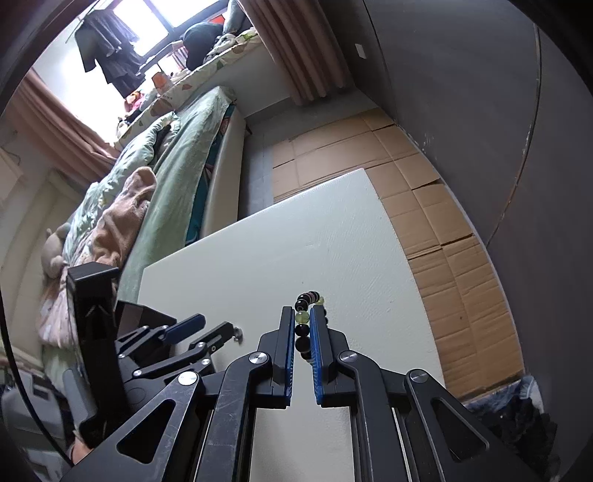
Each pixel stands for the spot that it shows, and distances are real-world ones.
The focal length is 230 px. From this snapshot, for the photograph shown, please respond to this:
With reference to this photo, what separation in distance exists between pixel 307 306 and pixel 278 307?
0.108 meters

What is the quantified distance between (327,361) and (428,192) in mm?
802

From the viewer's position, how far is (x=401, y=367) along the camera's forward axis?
0.152 m

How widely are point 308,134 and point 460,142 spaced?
0.873m

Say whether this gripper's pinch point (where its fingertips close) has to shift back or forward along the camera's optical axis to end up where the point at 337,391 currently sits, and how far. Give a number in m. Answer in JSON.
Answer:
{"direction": "back", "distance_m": 0.065}

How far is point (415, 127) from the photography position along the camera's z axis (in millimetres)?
731

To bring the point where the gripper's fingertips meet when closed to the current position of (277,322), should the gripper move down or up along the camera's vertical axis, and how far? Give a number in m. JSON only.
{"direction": "down", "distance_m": 0.030}

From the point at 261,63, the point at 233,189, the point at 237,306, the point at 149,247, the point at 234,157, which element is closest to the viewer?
the point at 237,306

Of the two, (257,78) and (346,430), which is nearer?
(346,430)

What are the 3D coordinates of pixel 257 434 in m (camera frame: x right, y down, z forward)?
(-0.041, 0.174, 0.169)

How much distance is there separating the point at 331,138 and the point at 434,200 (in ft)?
2.085

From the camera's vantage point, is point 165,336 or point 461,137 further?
point 461,137

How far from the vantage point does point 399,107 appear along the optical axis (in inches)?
30.67

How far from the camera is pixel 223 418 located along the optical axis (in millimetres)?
47

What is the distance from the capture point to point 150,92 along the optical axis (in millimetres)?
1415

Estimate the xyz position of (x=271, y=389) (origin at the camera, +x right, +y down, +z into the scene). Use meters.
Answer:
(-0.010, 0.045, 0.067)

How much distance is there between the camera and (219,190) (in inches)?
31.50

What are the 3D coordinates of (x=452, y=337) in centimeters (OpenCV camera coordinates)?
(39.7, 21.4, 47.0)

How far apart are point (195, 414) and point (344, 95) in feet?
5.514

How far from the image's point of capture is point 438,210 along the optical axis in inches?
25.53

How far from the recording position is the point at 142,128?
1276 mm

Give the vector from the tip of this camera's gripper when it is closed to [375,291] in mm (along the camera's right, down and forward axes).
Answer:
(66, -5, 63)

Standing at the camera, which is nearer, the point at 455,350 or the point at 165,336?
the point at 165,336

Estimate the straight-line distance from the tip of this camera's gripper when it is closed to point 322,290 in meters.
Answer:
0.089

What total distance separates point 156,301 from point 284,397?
0.347 meters

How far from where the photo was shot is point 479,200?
48.6 centimetres

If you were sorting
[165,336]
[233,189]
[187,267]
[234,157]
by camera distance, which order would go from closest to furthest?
1. [165,336]
2. [187,267]
3. [233,189]
4. [234,157]
